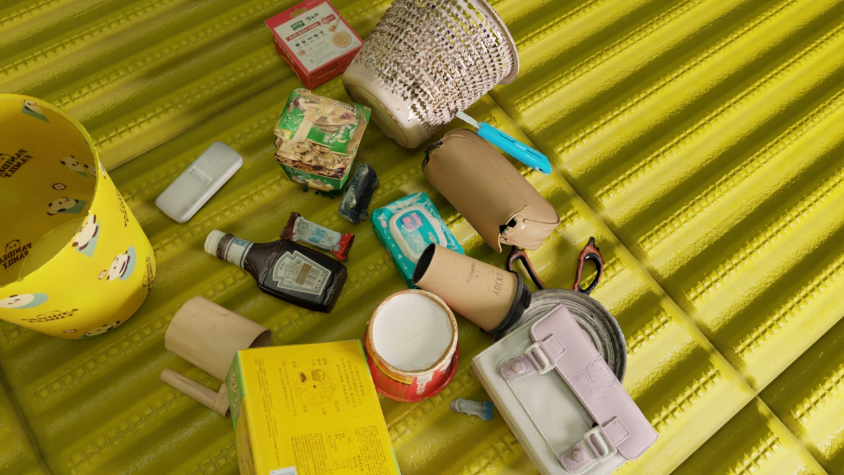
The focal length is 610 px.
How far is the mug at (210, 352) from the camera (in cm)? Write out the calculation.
Edge pixels: (234, 312), (187, 395)
Real size ≈ 12.2 cm
Apparent size = √((234 - 187)² + (395 - 312)²) = 95 px
Distance = focal length · real size / apparent size = 610 · 12.2 / 95 = 78.3 cm
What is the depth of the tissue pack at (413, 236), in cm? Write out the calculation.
Edge pixels: (370, 219), (413, 285)
Real size ≈ 11.1 cm
Apparent size = √((413 - 370)² + (285 - 219)²) = 79 px
Distance = focal length · real size / apparent size = 610 · 11.1 / 79 = 85.7 cm
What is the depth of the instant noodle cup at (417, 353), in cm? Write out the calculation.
Edge pixels: (411, 289), (411, 402)
Real size ≈ 14.4 cm
Apparent size = 402 - 289 = 113 px
Distance = focal length · real size / apparent size = 610 · 14.4 / 113 = 77.7 cm
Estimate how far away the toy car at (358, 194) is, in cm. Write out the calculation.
Edge pixels: (369, 165), (349, 222)
Real size ≈ 8.9 cm
Apparent size = √((369 - 349)² + (222 - 165)²) = 60 px
Distance = focal length · real size / apparent size = 610 · 8.9 / 60 = 90.5 cm
